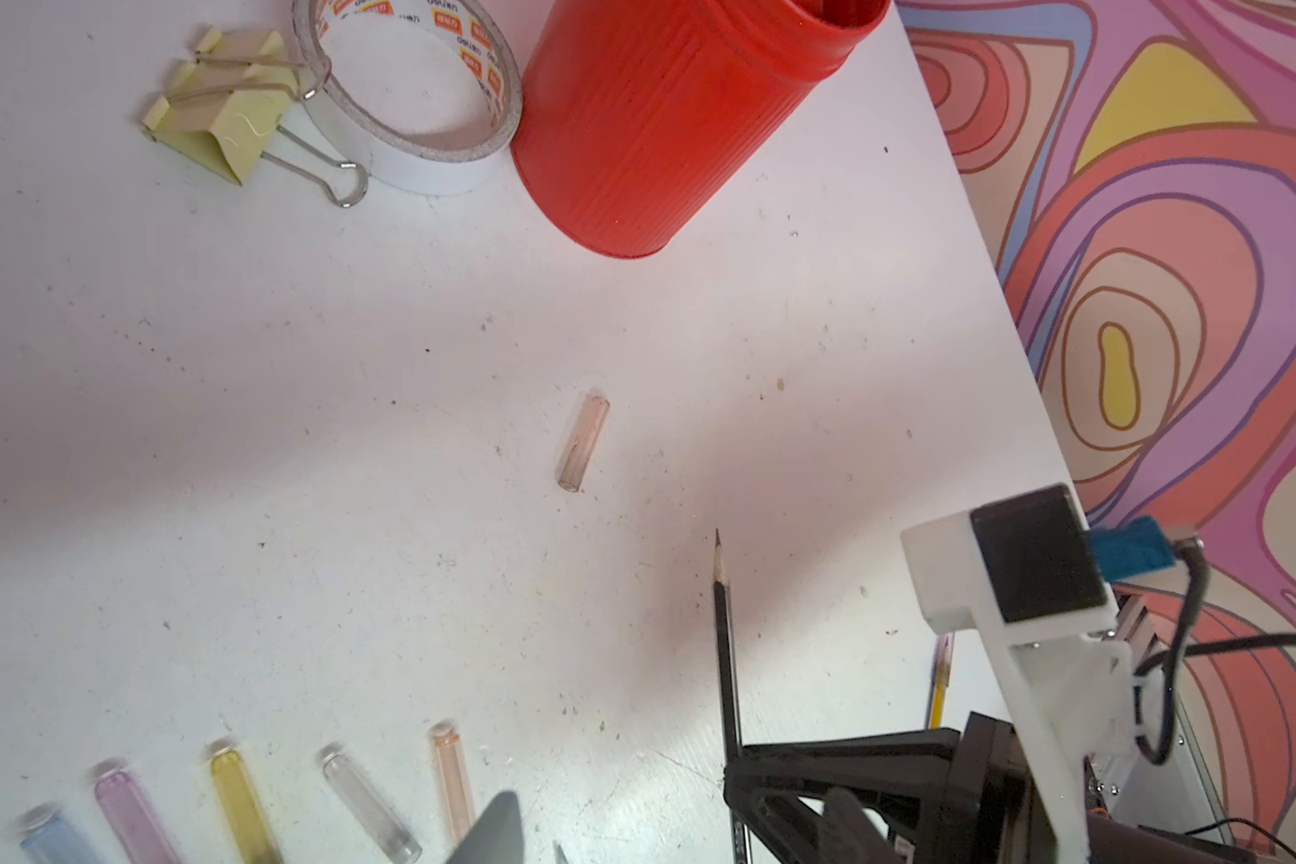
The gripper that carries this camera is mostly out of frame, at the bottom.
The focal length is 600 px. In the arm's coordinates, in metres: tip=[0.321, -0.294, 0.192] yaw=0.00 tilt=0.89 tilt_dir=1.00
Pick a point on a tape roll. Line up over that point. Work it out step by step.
Tape roll: at (423, 164)
Spot straight below the gripper: (428, 722)
Gap right in the image ≈ -0.027 m
Gap up in the image ≈ 0.215 m
Image right, in the arm's axes = (cos(yaw), sin(yaw)) = (cos(0.00), sin(0.00)) = (1.000, 0.000)
Image up, in the arm's axes = (-sin(yaw), cos(yaw)) = (0.000, 1.000)
Move = gap right × image right + gap up × image up = -0.027 × (1.000, 0.000) + 0.215 × (0.000, 1.000) = (-0.027, 0.215) m
Target = tip + move = (0.321, -0.294) + (-0.027, 0.215) = (0.294, -0.079) m
Distance to move = √((-0.027)² + 0.215²) = 0.217 m
Lined up before the move (within 0.02 m)? 0.217 ≥ 0.02, so no
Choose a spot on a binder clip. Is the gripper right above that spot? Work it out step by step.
Binder clip: at (219, 108)
Spot straight below the gripper: (428, 722)
Gap right in the image ≈ -0.096 m
Gap up in the image ≈ 0.202 m
Image right, in the arm's axes = (cos(yaw), sin(yaw)) = (cos(0.00), sin(0.00)) = (1.000, 0.000)
Image up, in the arm's axes = (-sin(yaw), cos(yaw)) = (0.000, 1.000)
Move = gap right × image right + gap up × image up = -0.096 × (1.000, 0.000) + 0.202 × (0.000, 1.000) = (-0.096, 0.202) m
Target = tip + move = (0.321, -0.294) + (-0.096, 0.202) = (0.225, -0.092) m
Distance to move = √((-0.096)² + 0.202²) = 0.224 m
Lined up (within 0.02 m)? 0.224 ≥ 0.02, so no
